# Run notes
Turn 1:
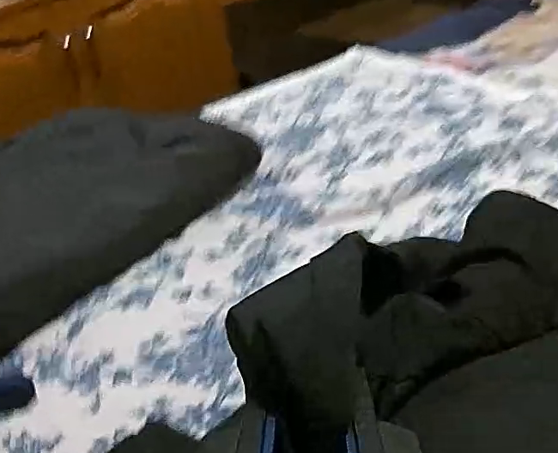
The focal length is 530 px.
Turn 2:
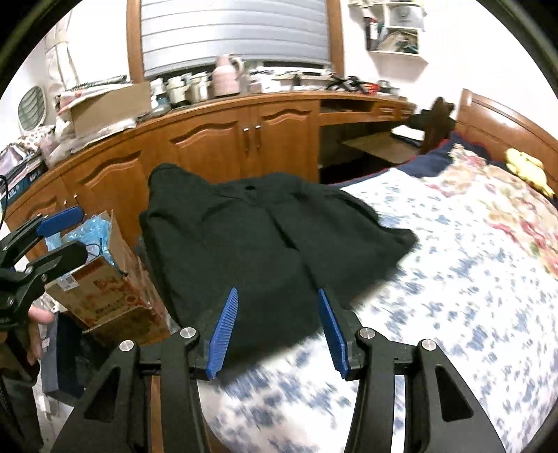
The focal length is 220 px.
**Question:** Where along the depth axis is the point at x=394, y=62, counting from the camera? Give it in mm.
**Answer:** 1386

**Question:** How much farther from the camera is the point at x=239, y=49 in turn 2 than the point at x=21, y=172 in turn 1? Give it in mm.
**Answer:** 595

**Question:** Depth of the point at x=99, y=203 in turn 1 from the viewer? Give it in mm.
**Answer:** 470

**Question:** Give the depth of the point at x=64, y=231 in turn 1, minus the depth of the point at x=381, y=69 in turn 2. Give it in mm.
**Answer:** -1095

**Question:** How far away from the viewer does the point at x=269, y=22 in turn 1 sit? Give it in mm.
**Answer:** 1675

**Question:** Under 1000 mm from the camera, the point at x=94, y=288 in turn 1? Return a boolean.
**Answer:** true

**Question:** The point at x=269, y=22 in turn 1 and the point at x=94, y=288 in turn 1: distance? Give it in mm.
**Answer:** 1421

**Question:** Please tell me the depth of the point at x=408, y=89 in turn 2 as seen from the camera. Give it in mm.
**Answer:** 1455

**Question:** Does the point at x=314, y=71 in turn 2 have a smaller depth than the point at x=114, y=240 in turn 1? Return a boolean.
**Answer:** false

